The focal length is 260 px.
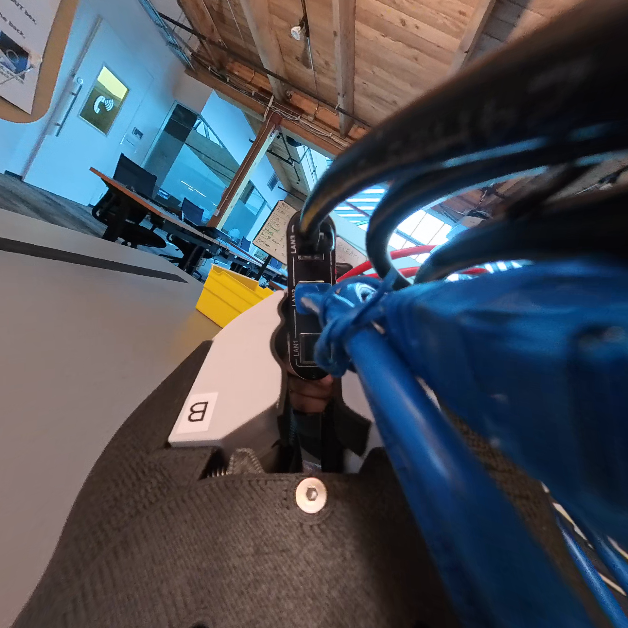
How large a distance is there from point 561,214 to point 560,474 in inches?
1.42

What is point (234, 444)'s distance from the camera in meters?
0.063

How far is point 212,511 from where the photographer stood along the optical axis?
4.7cm

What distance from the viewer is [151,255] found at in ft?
2.589

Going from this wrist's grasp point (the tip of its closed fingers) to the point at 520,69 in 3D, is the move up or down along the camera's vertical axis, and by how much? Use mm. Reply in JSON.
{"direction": "up", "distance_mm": 19}

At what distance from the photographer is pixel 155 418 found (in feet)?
0.221

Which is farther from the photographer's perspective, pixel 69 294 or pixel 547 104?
pixel 69 294

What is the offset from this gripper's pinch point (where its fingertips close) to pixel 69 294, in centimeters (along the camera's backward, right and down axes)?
(-18.8, -30.7, -1.5)

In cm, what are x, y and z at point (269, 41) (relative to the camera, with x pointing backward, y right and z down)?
(-345.4, -58.1, -357.4)

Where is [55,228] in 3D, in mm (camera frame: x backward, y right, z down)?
(-524, -514, -171)

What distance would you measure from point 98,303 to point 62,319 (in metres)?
0.080

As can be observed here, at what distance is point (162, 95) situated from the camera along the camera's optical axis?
14.872ft

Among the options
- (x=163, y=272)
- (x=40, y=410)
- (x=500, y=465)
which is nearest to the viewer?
(x=500, y=465)

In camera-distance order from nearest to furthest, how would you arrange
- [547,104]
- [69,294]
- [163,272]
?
[547,104] → [69,294] → [163,272]

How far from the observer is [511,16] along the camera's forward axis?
2.040m

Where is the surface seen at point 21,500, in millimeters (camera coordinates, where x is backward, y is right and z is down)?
(-132, -147, 93)

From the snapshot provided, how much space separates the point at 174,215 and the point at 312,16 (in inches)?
109.64

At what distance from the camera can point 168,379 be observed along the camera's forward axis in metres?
0.079

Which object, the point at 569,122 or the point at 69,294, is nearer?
the point at 569,122

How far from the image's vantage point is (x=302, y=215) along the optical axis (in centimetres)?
9.0

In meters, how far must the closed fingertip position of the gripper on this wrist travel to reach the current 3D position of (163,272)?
0.665

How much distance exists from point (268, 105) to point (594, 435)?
5583mm

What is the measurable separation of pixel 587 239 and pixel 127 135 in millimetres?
6169

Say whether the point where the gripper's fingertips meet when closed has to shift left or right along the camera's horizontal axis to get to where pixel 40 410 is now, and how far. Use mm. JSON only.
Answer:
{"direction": "left", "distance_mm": 184}

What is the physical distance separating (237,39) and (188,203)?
8.823 feet

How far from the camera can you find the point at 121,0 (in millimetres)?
3448
